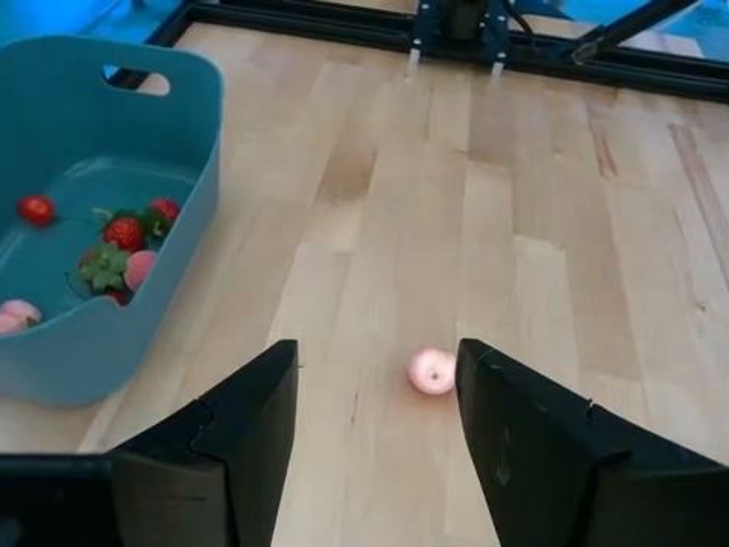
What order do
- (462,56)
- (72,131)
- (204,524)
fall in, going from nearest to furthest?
(204,524)
(72,131)
(462,56)

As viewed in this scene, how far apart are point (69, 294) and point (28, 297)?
30 mm

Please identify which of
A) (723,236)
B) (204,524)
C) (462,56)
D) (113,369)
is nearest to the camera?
(204,524)

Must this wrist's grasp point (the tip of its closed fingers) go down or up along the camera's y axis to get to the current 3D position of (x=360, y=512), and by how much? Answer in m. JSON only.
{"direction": "down", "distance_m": 0.126}

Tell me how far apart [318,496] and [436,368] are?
0.113 m

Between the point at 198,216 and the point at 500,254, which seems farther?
the point at 500,254

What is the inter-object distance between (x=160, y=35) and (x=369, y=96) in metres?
0.279

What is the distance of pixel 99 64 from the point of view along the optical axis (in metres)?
0.399

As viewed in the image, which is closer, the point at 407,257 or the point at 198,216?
the point at 198,216

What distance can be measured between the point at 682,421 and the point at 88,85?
0.542 metres

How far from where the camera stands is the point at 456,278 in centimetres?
42.3

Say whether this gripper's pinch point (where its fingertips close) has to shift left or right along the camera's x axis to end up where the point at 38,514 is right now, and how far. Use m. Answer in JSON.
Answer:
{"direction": "left", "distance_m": 0.027}

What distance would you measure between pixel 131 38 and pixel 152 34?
0.027 metres

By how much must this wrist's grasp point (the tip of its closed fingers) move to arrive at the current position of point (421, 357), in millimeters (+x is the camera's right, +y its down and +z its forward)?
(35, 38, 232)

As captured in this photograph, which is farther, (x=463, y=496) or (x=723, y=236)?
(x=723, y=236)

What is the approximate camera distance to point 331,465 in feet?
1.031

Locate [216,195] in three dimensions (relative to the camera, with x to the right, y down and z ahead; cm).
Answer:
(-13.0, -6.8, 42.4)

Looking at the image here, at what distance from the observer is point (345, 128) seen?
542 millimetres

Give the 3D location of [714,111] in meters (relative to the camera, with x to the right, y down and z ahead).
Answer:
(0.435, -0.202, 0.636)

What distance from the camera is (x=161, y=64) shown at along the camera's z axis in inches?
15.36

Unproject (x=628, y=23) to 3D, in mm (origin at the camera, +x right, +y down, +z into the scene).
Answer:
(309, -294, 596)

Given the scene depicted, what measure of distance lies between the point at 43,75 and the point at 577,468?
1.589 ft

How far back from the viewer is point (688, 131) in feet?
1.978

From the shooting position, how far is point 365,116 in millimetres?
561

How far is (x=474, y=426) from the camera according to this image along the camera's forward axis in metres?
0.094

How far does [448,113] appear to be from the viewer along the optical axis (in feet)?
1.896

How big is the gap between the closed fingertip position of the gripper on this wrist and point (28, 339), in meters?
0.203
